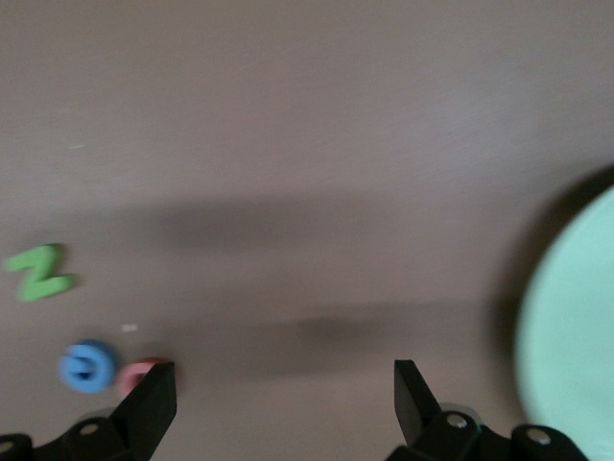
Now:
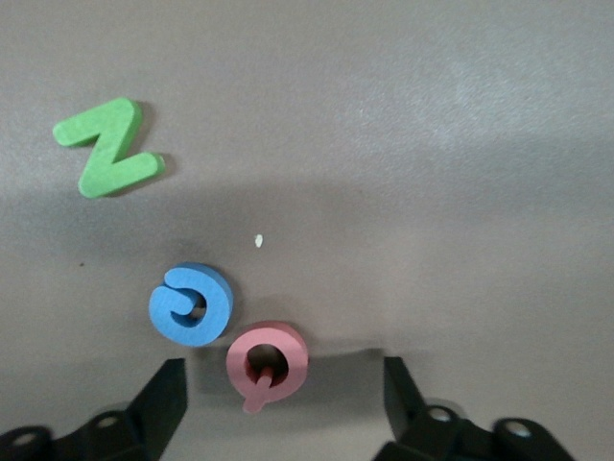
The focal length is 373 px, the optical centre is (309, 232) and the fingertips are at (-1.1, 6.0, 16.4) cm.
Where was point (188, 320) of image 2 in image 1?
[83, 376]
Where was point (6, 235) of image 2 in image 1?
out of view
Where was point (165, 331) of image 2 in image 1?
[68, 384]
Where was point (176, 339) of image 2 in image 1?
[75, 388]
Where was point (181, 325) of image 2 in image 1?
[78, 379]
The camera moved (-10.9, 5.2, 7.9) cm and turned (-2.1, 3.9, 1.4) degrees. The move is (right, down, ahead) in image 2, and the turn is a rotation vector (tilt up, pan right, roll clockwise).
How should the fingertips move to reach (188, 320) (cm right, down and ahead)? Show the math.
Match in image 1: (83, 376)
Lens distortion: small
Corrected for the turn = (83, 376) rotated by (2.1, -3.9, -1.4) degrees = (54, 372)
Parallax in x = 54 − 188 = -134 px
Pixels from centre = 54 − 309 = -255 px
Depth = (focal length × move right − pixels from centre × move ahead) ÷ parallax = (373 × (-10.9) − (-255) × 7.9) ÷ (-134) = (-4065.7 − (-2014.5)) ÷ (-134) = -2051.2 ÷ (-134) = 15.3 cm
Right of the camera = (x − centre x) × depth ÷ focal length = (188 − 309) × 15.3 ÷ 373 = -5.0 cm
Down from the camera = (y − centre y) × depth ÷ focal length = (320 − 232) × 15.3 ÷ 373 = 3.6 cm
From the fingertips = (right, down, depth) − fingertips = (-5.0, 3.6, 15.3) − (-1.1, 6.0, 16.4) = (-3.9, -2.4, -1.1) cm
Between the fingers? no
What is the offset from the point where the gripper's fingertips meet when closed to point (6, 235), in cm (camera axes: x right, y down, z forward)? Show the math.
Match in image 1: out of view, so can't triangulate
Depth by eye ≈ 14.8 cm
Right of the camera ≈ -12.2 cm
Down from the camera ≈ 0.2 cm
From the fingertips = (right, down, depth) − fingertips = (-12.2, 0.2, 14.8) − (-1.1, 6.0, 16.4) = (-11.1, -5.8, -1.6) cm
Between the fingers? no
